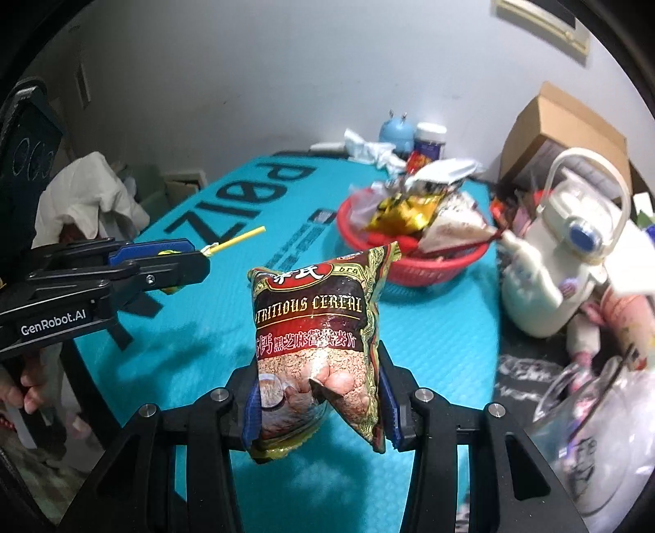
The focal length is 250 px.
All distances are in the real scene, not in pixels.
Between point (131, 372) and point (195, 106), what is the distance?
3.031 ft

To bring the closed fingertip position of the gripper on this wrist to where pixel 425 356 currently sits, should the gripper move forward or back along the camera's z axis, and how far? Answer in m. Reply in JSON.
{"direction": "forward", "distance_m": 0.077}

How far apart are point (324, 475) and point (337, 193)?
0.41 m

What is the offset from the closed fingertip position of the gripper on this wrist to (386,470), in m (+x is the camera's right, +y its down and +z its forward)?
(0.046, 0.103, 0.014)

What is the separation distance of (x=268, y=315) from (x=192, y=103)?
3.314 feet

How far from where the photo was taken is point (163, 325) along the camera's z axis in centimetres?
25.9

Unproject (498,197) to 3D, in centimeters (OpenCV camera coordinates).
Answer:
(35.0, -16.5, 39.4)

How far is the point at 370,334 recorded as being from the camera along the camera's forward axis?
0.300 ft

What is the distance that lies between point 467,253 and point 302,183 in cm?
34.9

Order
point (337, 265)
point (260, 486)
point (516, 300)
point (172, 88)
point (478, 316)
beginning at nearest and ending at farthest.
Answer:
point (337, 265) → point (260, 486) → point (516, 300) → point (478, 316) → point (172, 88)

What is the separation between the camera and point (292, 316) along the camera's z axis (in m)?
0.09

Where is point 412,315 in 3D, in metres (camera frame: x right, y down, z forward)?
(0.090, 0.035, 0.240)

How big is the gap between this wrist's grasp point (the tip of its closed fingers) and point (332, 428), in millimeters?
90

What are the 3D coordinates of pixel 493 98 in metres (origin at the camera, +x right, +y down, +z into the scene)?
(0.369, -0.393, 0.343)

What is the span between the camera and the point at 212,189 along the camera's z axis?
0.51 m

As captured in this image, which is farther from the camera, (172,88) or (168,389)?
(172,88)

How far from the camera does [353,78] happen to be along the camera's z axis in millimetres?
462

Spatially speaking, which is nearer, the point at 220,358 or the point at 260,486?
the point at 260,486

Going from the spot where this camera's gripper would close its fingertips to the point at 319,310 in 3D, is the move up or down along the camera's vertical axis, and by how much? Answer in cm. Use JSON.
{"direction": "up", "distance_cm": 2.7}

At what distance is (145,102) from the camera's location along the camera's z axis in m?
0.75

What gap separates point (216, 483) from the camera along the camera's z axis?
0.04 m

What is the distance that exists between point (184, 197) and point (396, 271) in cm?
115.0

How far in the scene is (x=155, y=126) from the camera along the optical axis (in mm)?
837

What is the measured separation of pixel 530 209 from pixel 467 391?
0.32m

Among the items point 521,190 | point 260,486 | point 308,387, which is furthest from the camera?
point 521,190

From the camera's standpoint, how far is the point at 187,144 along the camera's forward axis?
843 millimetres

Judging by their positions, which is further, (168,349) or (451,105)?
(451,105)
